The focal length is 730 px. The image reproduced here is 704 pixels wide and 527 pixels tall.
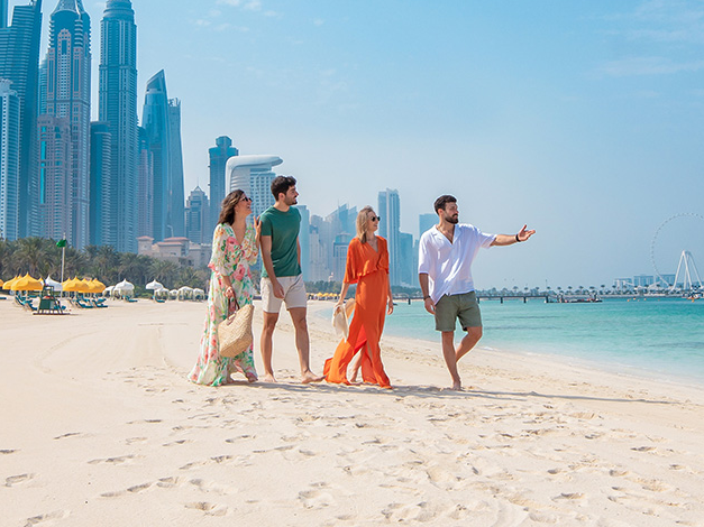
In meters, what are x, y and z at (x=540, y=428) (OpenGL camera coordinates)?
(1.20, -1.12, -5.23)

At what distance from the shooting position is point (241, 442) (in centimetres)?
404

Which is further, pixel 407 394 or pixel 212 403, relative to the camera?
pixel 407 394

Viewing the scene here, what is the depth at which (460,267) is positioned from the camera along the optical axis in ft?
22.6

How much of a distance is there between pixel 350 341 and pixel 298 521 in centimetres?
447

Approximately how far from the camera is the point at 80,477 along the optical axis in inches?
122

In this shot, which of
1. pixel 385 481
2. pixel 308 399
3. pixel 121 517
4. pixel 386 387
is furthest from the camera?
pixel 386 387

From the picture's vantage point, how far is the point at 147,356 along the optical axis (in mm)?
10001

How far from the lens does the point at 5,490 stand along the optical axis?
9.23ft

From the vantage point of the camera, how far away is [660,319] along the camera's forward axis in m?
54.9

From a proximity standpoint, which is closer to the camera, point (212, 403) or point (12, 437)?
point (12, 437)

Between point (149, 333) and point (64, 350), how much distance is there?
6.25 metres

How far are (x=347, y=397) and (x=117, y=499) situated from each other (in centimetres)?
350

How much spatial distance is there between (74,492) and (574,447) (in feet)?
9.71

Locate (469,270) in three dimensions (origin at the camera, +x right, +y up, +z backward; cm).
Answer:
(98, -8, -689)

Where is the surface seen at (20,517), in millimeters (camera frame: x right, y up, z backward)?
(-1218, -950, -2488)

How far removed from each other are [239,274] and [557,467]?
336 centimetres

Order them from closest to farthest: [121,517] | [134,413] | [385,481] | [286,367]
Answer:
[121,517], [385,481], [134,413], [286,367]

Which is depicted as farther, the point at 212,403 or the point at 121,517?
the point at 212,403

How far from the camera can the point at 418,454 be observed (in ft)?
13.1

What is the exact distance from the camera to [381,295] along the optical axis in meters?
6.94

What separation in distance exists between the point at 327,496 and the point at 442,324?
13.2 feet

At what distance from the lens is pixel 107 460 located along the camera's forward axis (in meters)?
3.44
